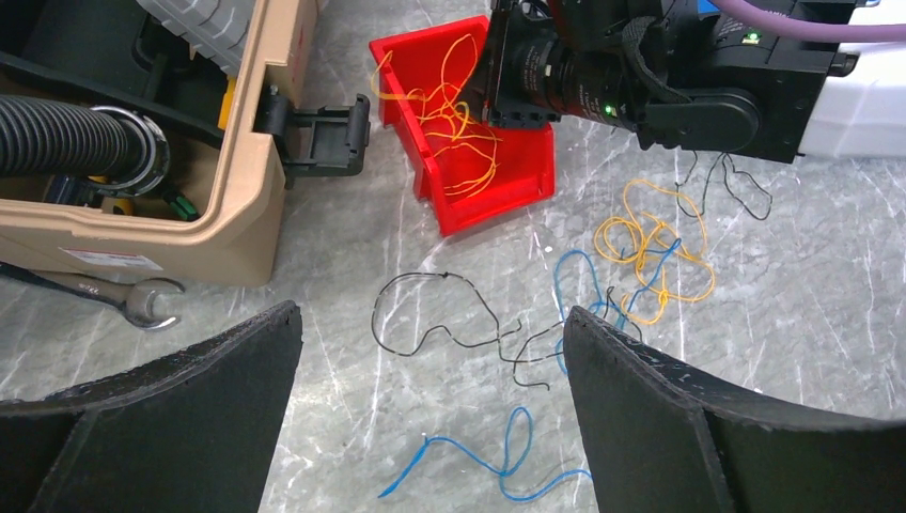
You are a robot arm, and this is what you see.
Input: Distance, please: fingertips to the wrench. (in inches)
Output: 13.8in
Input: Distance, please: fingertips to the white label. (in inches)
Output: 12.0in
